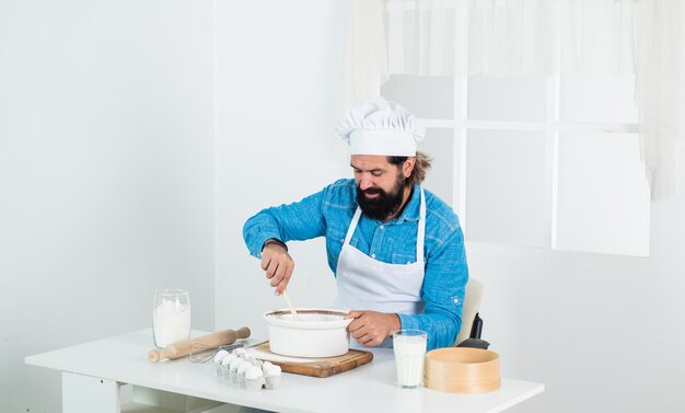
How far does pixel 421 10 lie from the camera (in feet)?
13.6

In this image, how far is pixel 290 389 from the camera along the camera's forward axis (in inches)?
96.2

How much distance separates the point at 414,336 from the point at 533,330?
1.67 metres

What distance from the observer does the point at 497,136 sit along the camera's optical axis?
6121mm

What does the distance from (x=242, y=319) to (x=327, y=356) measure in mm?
2188

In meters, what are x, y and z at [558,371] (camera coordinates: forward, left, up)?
(4.01, -0.83, -0.64)

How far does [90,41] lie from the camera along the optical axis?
4.06 m

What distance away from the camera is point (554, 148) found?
3.99 meters

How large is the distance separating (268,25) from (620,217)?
8.32ft

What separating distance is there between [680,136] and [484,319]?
3.47ft

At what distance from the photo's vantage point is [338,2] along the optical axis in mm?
4422

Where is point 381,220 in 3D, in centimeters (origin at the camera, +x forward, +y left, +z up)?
(316, -12, -4)

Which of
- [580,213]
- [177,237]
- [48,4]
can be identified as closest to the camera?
[48,4]

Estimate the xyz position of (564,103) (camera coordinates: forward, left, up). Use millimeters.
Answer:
(6262, -1331, 618)

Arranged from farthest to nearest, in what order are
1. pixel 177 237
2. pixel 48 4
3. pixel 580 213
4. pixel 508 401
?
1. pixel 580 213
2. pixel 177 237
3. pixel 48 4
4. pixel 508 401

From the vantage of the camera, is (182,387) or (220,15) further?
(220,15)

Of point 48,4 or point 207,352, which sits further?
point 48,4

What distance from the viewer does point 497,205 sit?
6105 mm

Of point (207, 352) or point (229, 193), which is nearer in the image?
point (207, 352)

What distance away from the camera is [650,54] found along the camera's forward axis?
11.9 feet

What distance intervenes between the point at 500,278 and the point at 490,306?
4.7 inches

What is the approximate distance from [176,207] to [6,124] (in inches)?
40.6

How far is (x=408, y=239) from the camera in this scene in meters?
3.13
